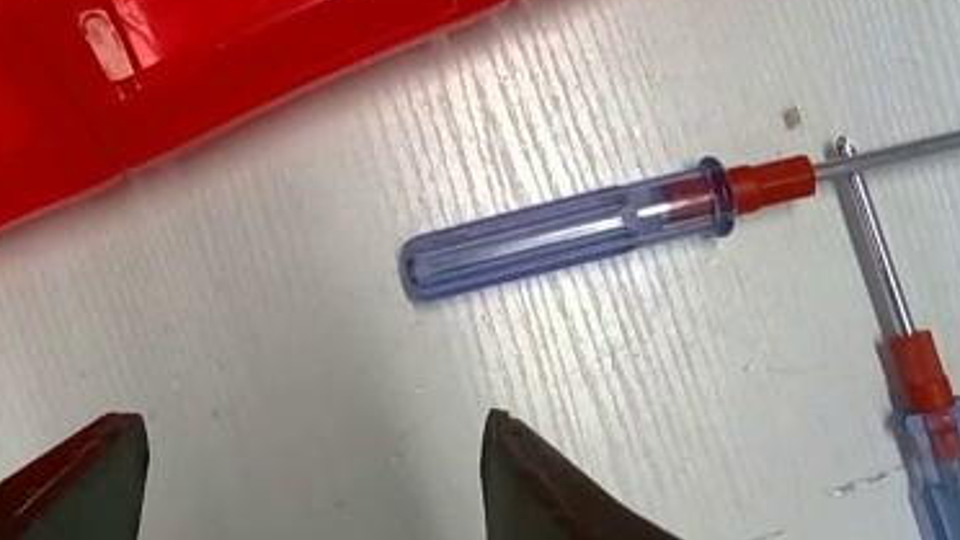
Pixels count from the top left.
If you average the pixel positions of the slim screwdriver located at (602, 223) and the blue-handled screwdriver located at (958, 499), is the result to the right or left of the blue-handled screwdriver located at (958, 499)?
left
If the blue-handled screwdriver located at (958, 499) tows the slim screwdriver located at (602, 223) behind it, which way is the pair heading in the image, left or right?
right
Suppose the image is a map with north at the bottom. Is the slim screwdriver located at (602, 223) north of the blue-handled screwdriver located at (958, 499)?
no
After rotating the image 180 degrees, would the blue-handled screwdriver located at (958, 499) be shown higher than the slim screwdriver located at (602, 223)?
yes
